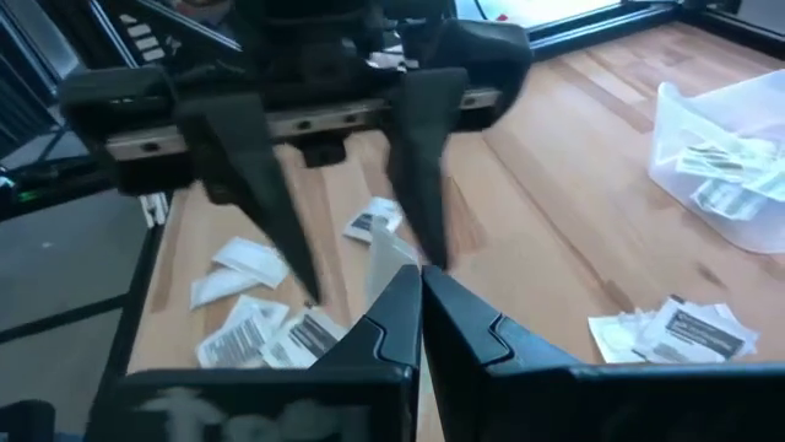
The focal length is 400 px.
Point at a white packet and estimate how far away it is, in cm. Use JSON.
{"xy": [243, 255], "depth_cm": 38.6}
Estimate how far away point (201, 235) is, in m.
0.422
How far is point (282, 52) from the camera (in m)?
0.156
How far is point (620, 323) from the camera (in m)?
0.272
